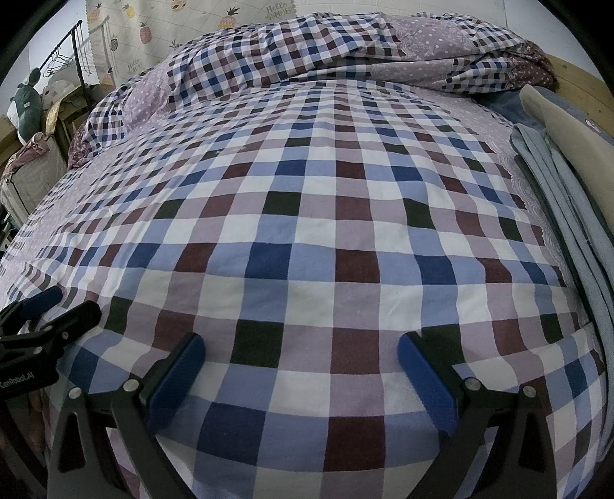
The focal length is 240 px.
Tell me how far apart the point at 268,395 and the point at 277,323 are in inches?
1.41

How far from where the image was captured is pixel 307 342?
0.349ft

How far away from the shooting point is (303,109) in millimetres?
305

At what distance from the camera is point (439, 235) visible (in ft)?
0.468

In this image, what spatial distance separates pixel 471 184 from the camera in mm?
177

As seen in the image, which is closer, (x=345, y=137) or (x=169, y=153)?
(x=345, y=137)

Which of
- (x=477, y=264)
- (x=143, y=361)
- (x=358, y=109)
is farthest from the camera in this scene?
(x=358, y=109)

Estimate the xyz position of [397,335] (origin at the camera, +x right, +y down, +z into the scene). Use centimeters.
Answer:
(4.6, 3.4, 10.6)

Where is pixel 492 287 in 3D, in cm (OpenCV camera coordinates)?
(12.2, 1.4, 11.6)

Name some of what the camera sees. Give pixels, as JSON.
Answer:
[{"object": "clothes", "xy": [564, 215]}]

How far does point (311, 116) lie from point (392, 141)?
123 millimetres

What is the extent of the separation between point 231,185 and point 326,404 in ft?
0.559

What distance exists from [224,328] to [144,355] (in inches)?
2.01

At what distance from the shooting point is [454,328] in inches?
4.14

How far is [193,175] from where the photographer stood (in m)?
0.209

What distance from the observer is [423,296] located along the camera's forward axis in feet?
0.384

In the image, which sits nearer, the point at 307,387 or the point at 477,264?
the point at 307,387

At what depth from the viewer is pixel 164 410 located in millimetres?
61
